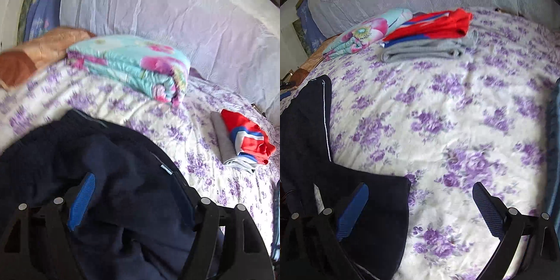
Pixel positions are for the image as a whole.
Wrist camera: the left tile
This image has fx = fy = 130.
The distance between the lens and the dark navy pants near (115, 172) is 0.184 m.
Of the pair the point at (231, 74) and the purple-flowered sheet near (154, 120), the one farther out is the point at (231, 74).
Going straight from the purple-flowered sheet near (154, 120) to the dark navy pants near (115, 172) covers 0.175 m.
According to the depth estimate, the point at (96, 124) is 0.237 m from the camera.
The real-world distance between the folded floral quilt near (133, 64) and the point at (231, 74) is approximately 0.590 m.
